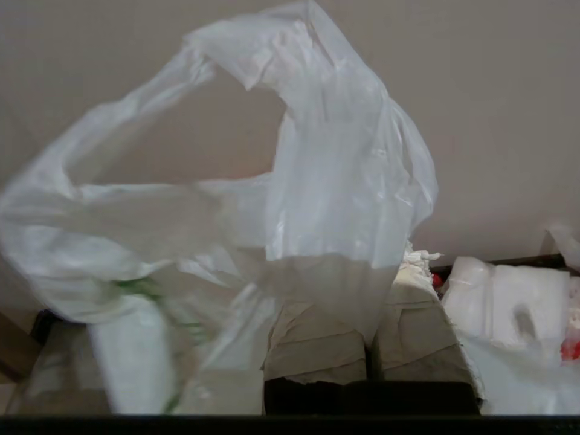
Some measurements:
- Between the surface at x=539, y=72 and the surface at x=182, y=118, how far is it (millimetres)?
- They're about 560 mm apart.
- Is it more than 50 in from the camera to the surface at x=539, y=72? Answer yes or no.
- no
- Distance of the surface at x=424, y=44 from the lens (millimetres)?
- Its depth is about 547 mm.
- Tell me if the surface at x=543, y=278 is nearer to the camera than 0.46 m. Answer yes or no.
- no
